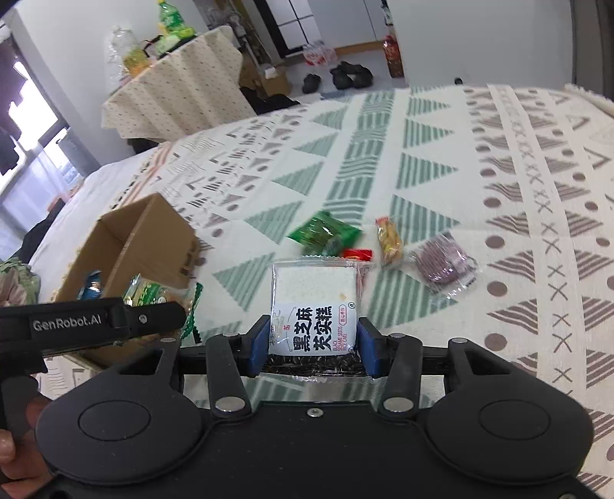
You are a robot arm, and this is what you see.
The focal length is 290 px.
> Compare the white black-sesame cake pack near column 315, row 307 with the yellow-red pack near column 388, row 239: which one is closer to the camera?
white black-sesame cake pack
> Going by depth from the camera, is the green pack near column 326, row 232 the nearer one relative to the purple cake pack near column 441, row 263? Yes or no?
no
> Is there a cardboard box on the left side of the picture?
Yes, there is a brown cardboard box on the left.
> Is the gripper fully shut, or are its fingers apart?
The gripper is partly open, with its fingers apart around a packet.
> Say which is more distant from the camera: the spot at column 322, row 240 or the spot at column 292, row 68.
spot at column 292, row 68
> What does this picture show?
A black gripper with blue fingertips holds a white packet with Chinese writing above a patterned cloth, where several small wrapped snacks lie near a cardboard box.
> Relative to the camera, is the spot at column 479, row 358 farther off than the box near column 146, row 238? Yes or no?
no
